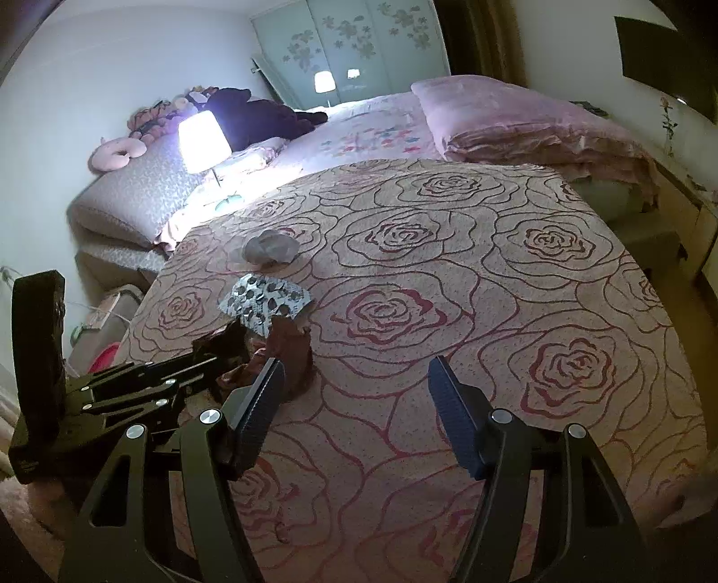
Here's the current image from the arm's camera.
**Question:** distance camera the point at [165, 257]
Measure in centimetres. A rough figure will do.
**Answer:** approximately 86 cm

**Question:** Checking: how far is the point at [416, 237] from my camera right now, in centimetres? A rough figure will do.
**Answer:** approximately 25 cm

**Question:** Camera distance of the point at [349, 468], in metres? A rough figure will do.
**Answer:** approximately 0.14 m

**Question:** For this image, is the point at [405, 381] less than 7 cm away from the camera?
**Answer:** no

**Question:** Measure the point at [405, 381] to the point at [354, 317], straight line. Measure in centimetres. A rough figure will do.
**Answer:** approximately 7 cm

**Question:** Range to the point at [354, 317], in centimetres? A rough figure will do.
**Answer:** approximately 21 cm

